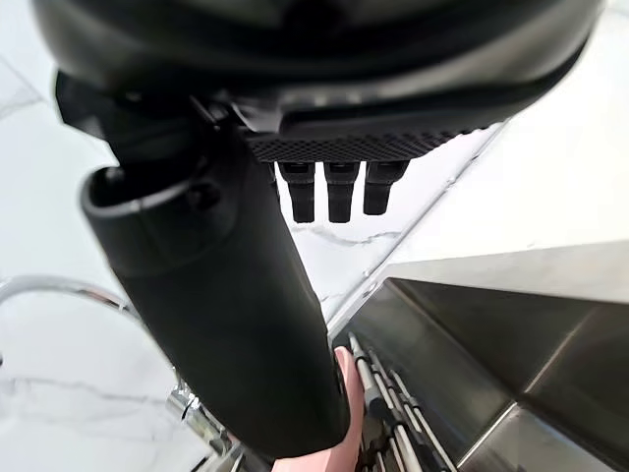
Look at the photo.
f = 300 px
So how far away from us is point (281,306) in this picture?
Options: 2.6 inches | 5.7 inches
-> 2.6 inches
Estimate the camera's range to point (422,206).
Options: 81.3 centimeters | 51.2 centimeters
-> 51.2 centimeters
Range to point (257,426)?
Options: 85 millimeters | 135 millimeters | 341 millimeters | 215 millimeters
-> 85 millimeters
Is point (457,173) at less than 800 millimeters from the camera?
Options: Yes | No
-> Yes
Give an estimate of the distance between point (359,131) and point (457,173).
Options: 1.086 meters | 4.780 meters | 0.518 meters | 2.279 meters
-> 0.518 meters
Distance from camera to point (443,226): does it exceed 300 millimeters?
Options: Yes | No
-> Yes
